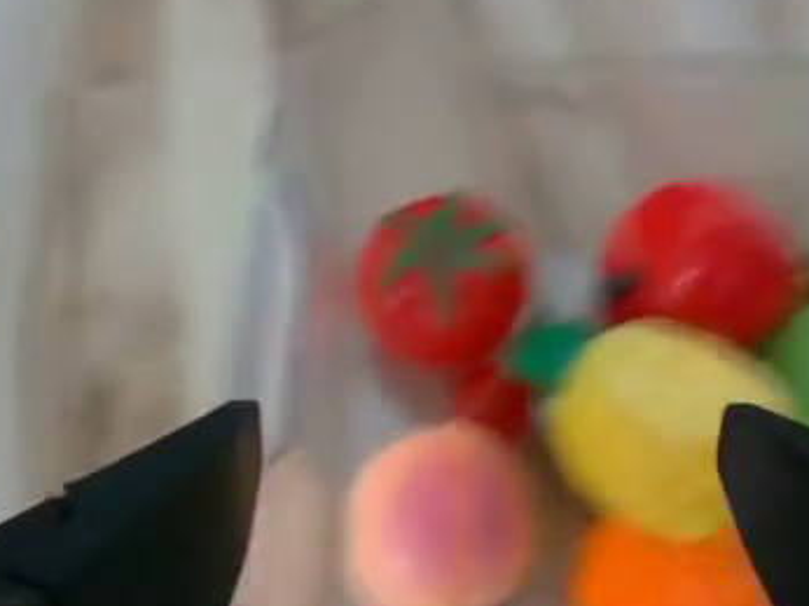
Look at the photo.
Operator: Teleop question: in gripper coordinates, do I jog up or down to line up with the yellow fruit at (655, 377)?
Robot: Shift down.
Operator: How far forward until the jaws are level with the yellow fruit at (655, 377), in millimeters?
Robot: 67 mm ahead.
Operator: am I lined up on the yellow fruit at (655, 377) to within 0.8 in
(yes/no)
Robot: No.
